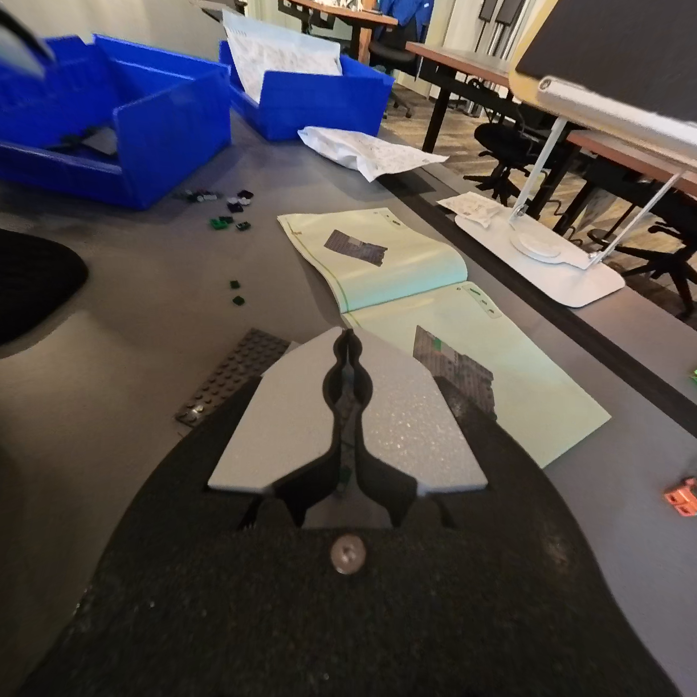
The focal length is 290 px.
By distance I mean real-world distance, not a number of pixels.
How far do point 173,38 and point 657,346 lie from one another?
4.215 feet

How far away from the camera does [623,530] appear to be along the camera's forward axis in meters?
0.204

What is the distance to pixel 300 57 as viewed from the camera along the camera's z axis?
2.058 ft

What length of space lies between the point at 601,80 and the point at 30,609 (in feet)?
2.032

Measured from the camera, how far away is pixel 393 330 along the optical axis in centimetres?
28.6

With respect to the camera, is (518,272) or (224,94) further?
(224,94)

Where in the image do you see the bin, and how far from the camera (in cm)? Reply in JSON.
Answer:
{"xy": [170, 124], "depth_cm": 35.2}

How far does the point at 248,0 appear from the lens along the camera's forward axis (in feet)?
10.831

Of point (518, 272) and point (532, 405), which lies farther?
point (518, 272)

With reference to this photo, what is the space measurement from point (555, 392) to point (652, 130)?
27.5 cm

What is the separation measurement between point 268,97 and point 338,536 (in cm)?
65.2

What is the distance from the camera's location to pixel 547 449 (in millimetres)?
232

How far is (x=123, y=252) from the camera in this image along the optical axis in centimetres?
30.3

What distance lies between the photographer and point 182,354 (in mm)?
237

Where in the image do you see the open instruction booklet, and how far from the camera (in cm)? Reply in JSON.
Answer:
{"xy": [396, 271], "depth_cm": 32.0}

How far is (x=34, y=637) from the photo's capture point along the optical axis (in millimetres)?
133

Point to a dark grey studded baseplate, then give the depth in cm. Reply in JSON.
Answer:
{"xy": [233, 373], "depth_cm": 23.3}

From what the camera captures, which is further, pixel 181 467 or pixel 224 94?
pixel 224 94

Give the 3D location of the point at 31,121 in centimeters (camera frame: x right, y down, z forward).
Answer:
(-40.9, -29.3, 37.7)

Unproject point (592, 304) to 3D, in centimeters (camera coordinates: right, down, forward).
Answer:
(31.4, -5.7, 37.7)
